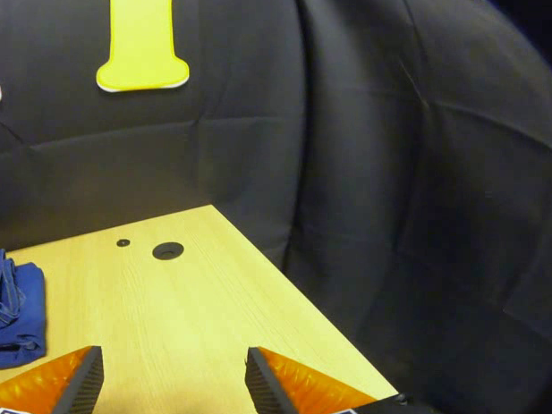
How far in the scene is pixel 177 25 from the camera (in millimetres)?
393

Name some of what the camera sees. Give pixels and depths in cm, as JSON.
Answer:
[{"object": "table", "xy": [170, 308], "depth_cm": 33.4}]

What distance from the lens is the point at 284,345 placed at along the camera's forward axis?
0.29 metres

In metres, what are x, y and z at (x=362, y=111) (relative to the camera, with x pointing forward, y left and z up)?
(0.568, -0.200, 0.226)

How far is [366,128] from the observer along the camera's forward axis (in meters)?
0.58

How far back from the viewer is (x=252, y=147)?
0.60 metres

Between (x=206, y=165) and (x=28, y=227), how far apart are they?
15.08 inches

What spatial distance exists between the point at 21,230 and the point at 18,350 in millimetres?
296

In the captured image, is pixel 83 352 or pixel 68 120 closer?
pixel 83 352

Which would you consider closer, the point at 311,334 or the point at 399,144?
the point at 311,334

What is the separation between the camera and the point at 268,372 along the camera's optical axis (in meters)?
0.11

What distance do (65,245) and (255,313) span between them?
394 mm

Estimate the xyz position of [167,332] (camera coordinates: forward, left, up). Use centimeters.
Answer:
(29.4, 12.0, -17.1)

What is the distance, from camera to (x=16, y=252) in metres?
0.39

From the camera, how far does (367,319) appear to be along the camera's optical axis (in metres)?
0.71

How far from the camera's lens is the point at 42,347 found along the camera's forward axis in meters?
0.21

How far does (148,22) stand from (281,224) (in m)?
0.60

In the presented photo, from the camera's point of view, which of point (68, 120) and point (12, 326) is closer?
point (12, 326)
